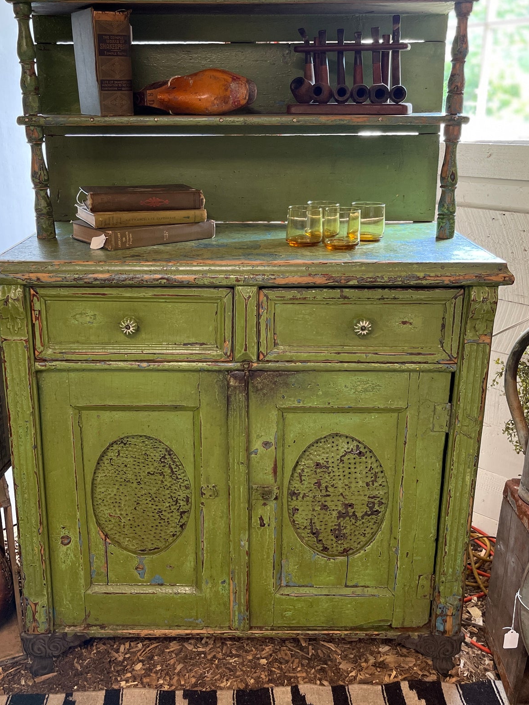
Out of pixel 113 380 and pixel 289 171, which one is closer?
pixel 113 380

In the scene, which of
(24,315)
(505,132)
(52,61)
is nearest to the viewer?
(24,315)

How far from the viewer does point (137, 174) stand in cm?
215

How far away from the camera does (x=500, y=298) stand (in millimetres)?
2441

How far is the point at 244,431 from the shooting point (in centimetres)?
180

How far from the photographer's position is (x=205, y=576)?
193 centimetres

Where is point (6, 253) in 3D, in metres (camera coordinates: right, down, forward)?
(-0.68, -0.26, 1.71)

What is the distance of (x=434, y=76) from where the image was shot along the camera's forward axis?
2.13 metres

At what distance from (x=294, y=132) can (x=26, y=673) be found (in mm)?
1839

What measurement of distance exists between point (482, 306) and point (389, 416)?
0.38 metres

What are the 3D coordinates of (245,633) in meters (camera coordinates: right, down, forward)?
(-0.06, 0.82, 1.99)

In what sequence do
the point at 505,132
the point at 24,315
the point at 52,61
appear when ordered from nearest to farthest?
the point at 24,315 < the point at 52,61 < the point at 505,132

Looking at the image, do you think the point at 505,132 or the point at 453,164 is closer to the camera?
the point at 453,164

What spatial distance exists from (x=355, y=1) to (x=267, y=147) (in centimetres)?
57

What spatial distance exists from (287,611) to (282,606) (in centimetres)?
2

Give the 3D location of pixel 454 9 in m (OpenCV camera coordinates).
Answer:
(0.51, -0.91, 1.74)

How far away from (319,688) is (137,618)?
1.84 feet

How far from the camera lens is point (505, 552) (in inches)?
80.4

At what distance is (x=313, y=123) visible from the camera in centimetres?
175

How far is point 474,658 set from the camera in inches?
81.9

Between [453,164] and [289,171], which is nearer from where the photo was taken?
[453,164]

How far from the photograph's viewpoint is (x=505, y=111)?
244 cm

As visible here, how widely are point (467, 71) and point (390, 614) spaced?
193 cm
